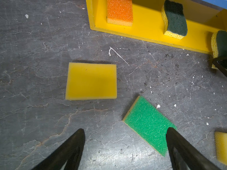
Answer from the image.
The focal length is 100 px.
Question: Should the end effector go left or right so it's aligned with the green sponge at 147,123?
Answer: It's right for the green sponge at 147,123.

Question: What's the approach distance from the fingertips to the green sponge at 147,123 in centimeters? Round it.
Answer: Around 9cm forward.

